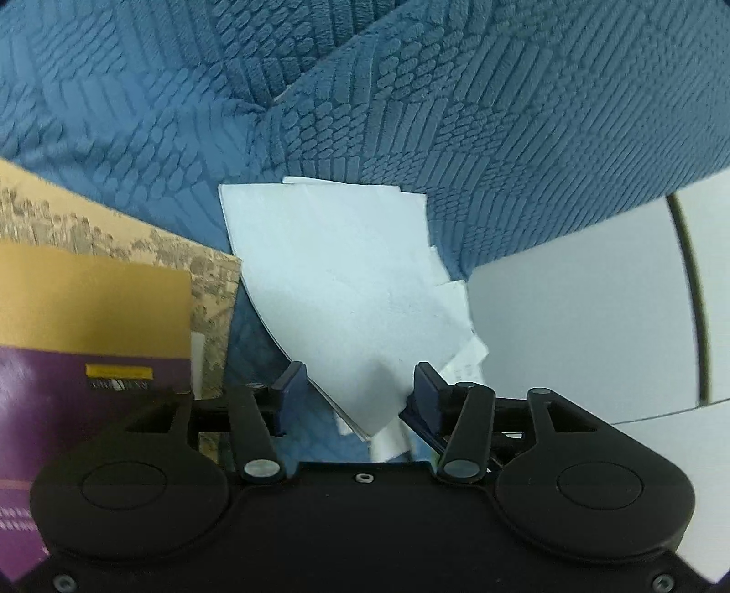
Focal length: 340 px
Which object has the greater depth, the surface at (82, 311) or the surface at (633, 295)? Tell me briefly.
I think the surface at (633, 295).
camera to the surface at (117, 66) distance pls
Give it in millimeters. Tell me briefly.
Somewhere near 132 millimetres.
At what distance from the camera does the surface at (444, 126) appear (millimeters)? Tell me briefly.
Its depth is about 238 millimetres.
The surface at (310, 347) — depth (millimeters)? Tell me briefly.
It's about 224 millimetres away.
